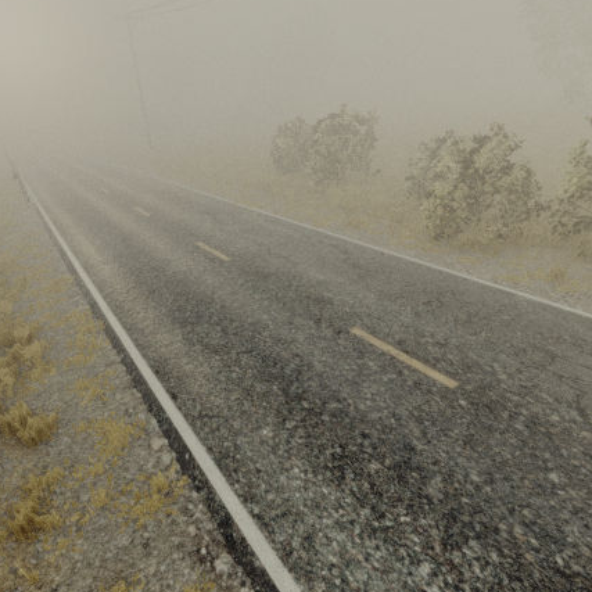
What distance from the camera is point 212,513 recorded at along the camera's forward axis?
544cm

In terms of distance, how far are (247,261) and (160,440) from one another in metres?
6.52

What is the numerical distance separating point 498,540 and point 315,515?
1.83 meters

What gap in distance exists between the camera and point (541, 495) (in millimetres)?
5267

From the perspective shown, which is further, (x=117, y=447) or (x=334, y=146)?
(x=334, y=146)

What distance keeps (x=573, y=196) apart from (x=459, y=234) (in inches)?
107

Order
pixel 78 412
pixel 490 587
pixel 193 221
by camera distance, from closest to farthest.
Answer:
1. pixel 490 587
2. pixel 78 412
3. pixel 193 221

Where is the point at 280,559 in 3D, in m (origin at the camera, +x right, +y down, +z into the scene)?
(-0.19, 2.71, 4.81)

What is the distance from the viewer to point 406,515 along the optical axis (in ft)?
16.9

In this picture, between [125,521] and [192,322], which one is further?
[192,322]

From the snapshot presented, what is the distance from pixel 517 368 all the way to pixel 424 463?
8.49 feet

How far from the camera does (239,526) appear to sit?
17.0 ft

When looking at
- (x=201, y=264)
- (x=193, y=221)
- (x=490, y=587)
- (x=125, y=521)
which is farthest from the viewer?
(x=193, y=221)

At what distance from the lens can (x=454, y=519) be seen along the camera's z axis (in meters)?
5.07

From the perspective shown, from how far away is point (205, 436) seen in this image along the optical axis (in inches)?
254

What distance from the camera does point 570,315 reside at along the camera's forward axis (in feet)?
28.8

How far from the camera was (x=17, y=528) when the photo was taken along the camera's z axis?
16.9ft

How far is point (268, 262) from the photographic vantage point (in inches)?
475

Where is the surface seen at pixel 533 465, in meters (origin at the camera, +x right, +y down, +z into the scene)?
(2.71, 1.93, 5.63)

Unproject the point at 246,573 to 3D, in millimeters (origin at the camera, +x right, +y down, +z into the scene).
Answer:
(-552, 2875, 4810)

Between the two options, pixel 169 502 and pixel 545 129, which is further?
pixel 545 129
